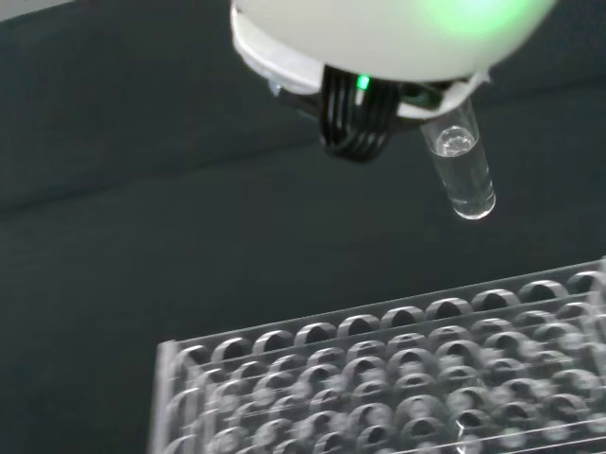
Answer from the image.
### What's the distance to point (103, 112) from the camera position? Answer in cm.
58.4 centimeters

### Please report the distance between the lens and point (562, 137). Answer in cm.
44.2 centimeters

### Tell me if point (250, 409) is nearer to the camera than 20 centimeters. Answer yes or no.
no

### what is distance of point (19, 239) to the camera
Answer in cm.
50.8 centimeters

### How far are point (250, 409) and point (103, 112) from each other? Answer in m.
0.360 meters

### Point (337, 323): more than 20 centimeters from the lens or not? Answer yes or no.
yes

